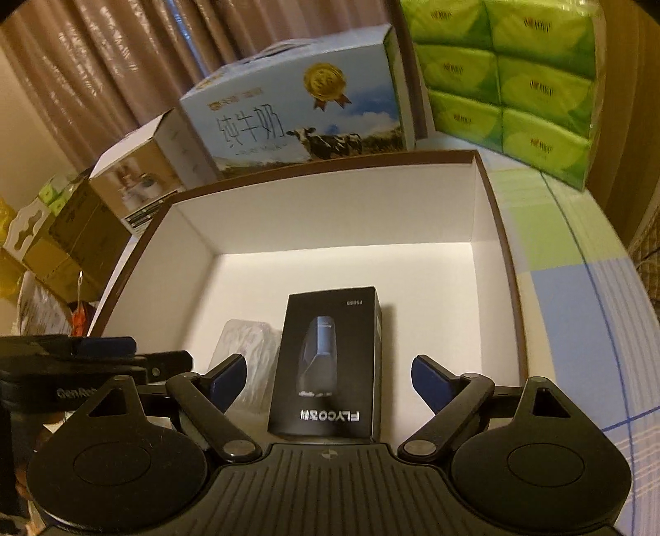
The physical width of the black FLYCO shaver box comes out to 83 millimeters.
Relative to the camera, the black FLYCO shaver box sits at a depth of 217 millimeters.
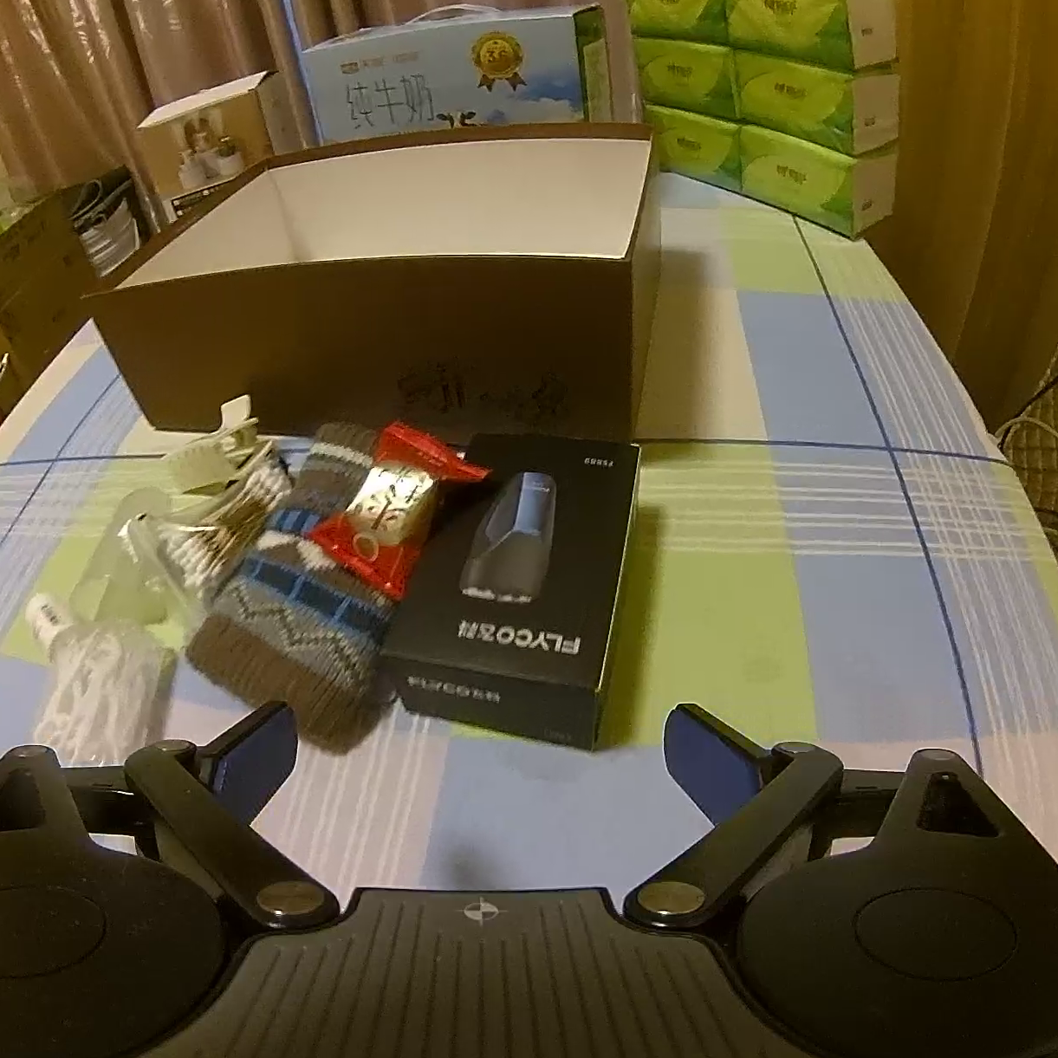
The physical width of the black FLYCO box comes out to 78 millimeters.
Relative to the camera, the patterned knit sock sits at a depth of 255 millimeters.
